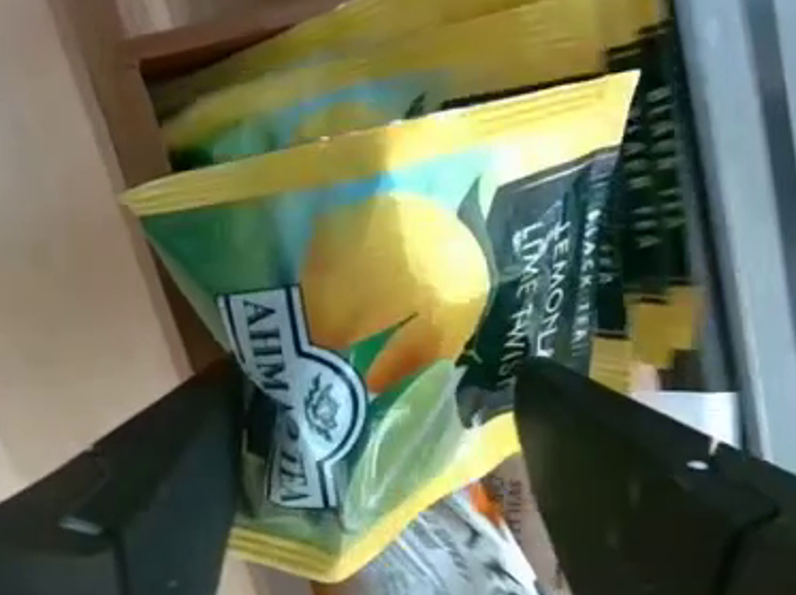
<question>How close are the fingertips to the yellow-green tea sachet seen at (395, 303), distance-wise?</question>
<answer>24 millimeters</answer>
